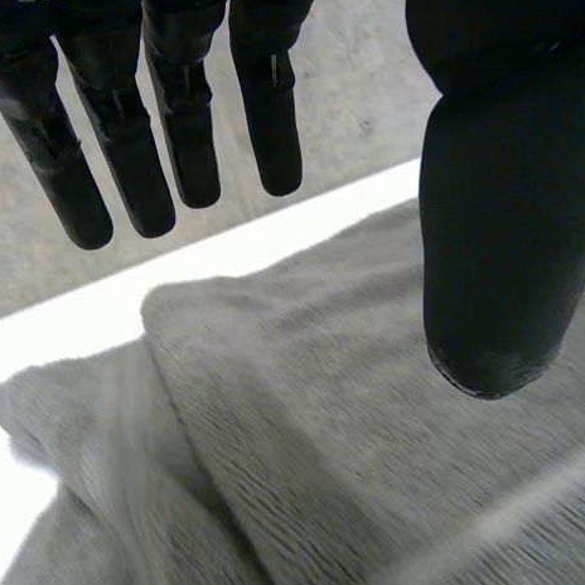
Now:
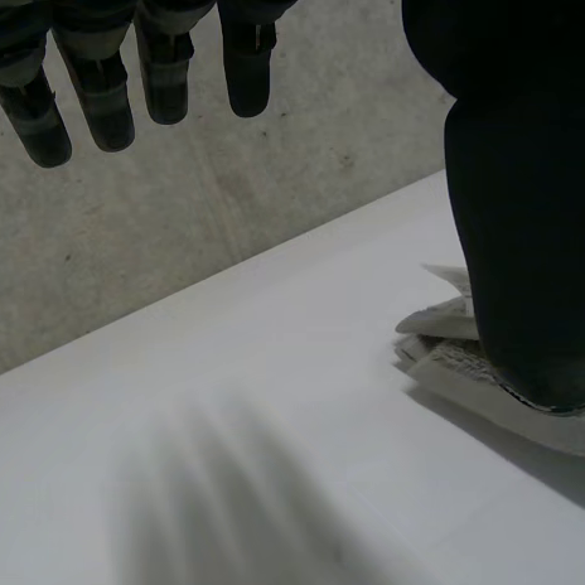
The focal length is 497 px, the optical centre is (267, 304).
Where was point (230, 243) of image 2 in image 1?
[245, 201]
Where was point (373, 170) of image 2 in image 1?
[393, 137]
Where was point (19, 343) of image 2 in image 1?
[41, 281]
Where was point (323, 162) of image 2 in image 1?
[343, 125]
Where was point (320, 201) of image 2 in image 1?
[337, 164]
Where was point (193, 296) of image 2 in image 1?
[205, 249]
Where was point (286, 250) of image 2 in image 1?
[299, 211]
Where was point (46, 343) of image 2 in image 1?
[65, 283]
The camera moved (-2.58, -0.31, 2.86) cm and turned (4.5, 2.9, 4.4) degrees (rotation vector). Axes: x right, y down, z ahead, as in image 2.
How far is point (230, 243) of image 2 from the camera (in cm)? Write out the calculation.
Same point in image 1: (245, 201)
Lens distortion: small
Without the rotation = (245, 201) rotated by (-4.5, -2.9, -4.4) degrees = (214, 244)
Parallax in x = 214 - 230 = -16 px
Pixels from centre = 214 - 267 = -53 px
Depth = (focal length * move right - pixels from centre * move ahead) / parallax = (497 * (-2.58) - (-53) * 2.86) / (-16) = (-1282.26 - (-151.58)) / (-16) = -1130.68 / (-16) = 70.7 cm
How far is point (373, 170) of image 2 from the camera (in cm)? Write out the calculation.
Same point in image 1: (393, 137)
Lens distortion: small
Without the rotation = (393, 137) rotated by (-4.5, -2.9, -4.4) degrees = (353, 173)
Parallax in x = 353 - 373 = -20 px
Pixels from centre = 353 - 267 = 86 px
Depth = (focal length * move right - pixels from centre * move ahead) / parallax = (497 * (-2.58) - 86 * 2.86) / (-20) = (-1282.26 - 245.96) / (-20) = -1528.22 / (-20) = 76.4 cm
